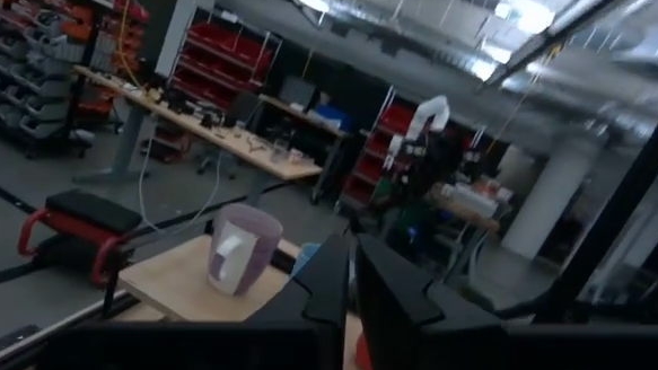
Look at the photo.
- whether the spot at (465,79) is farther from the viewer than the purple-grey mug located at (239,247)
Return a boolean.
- True
